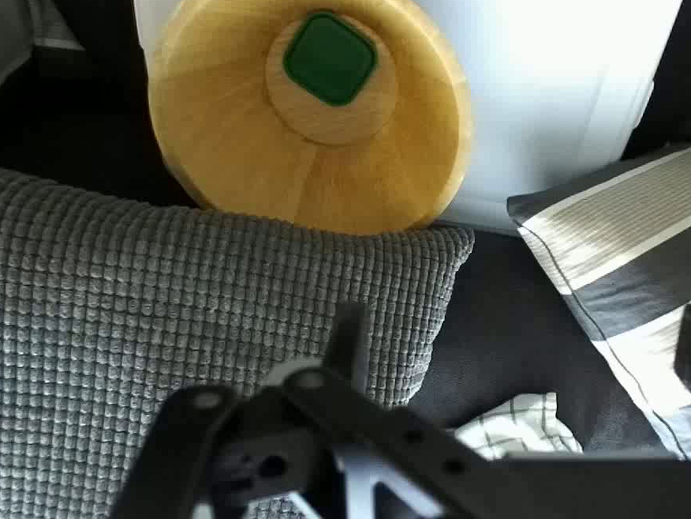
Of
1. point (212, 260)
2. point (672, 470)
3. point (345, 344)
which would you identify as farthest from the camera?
point (212, 260)

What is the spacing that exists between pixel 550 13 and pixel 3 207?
550 millimetres

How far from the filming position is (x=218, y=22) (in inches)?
22.25

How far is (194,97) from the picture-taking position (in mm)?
624

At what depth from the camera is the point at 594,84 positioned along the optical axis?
0.624 m

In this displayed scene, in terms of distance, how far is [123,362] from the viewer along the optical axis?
1.800 ft

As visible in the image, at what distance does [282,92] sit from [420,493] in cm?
68.5

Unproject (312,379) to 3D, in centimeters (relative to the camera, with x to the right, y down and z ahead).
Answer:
(-0.6, 2.4, 11.7)

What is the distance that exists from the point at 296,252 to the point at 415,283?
12.4cm

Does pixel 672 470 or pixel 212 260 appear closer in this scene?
pixel 672 470

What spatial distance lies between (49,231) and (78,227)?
0.023 metres

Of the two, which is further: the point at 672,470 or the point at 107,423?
the point at 107,423

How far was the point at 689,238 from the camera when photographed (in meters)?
0.592

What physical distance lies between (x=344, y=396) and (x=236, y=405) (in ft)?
0.067

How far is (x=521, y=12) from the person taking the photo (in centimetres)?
59.1

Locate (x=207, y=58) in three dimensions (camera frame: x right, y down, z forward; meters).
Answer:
(-0.138, -0.203, 0.606)

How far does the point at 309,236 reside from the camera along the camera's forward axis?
58.6cm

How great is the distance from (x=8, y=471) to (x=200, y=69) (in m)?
0.422

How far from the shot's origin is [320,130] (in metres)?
0.739

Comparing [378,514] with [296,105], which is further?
[296,105]

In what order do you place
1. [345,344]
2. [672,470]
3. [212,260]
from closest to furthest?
[672,470] → [345,344] → [212,260]

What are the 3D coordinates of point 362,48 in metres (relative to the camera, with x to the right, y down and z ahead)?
(0.020, -0.237, 0.654)

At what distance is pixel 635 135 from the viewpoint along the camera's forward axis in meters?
0.750
